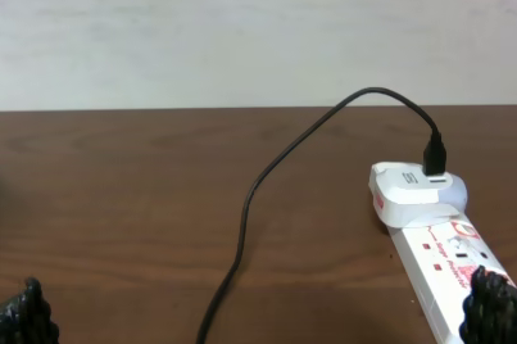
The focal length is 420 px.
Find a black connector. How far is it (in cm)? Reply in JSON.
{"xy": [435, 155], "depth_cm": 33.3}
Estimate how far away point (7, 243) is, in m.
0.370
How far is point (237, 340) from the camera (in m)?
0.278
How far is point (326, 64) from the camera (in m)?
0.582
